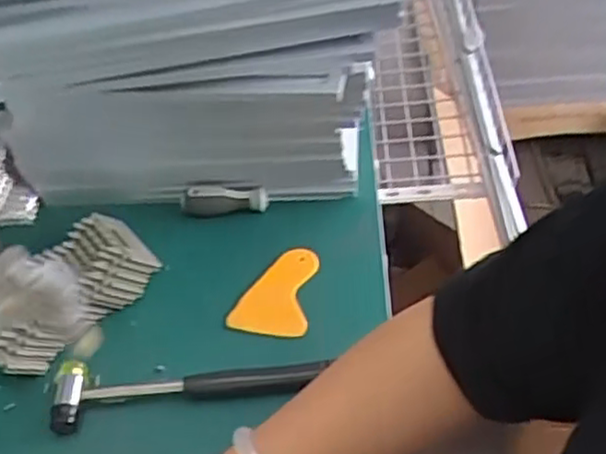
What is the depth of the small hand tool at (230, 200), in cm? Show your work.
Edge pixels: (180, 201), (268, 198)
Physical size across the line of sight ≈ 9.1 cm
Size in the image = √((268 − 180)² + (201 − 198)²) = 88 px
Focal length ≈ 710 px
Depth = focal length × physical size ÷ size in the image = 710 × 9.1 ÷ 88 = 73.4 cm
